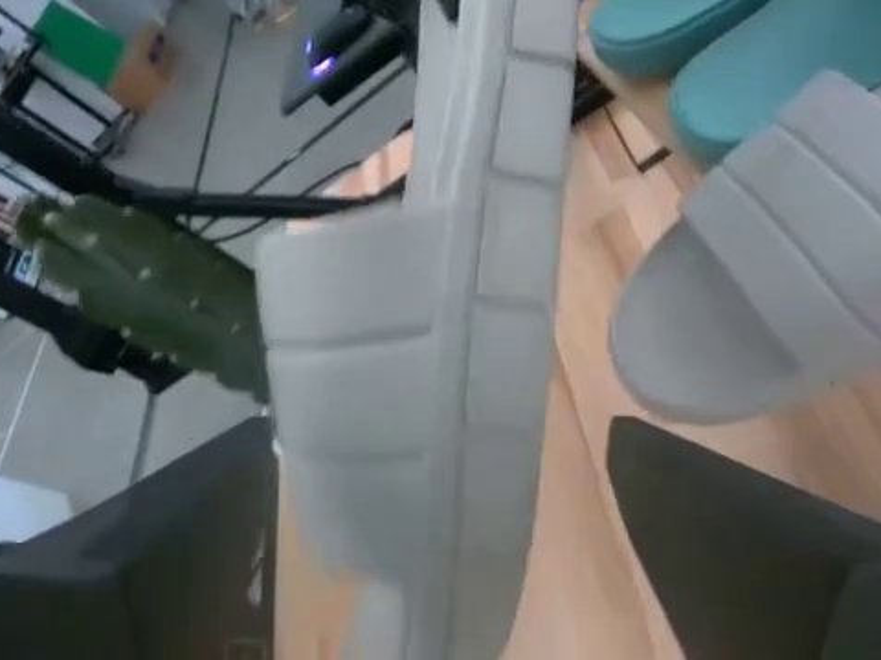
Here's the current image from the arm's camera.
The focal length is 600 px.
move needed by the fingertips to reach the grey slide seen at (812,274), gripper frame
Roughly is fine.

Roughly 14 centimeters right, 0 centimeters up and 11 centimeters forward.

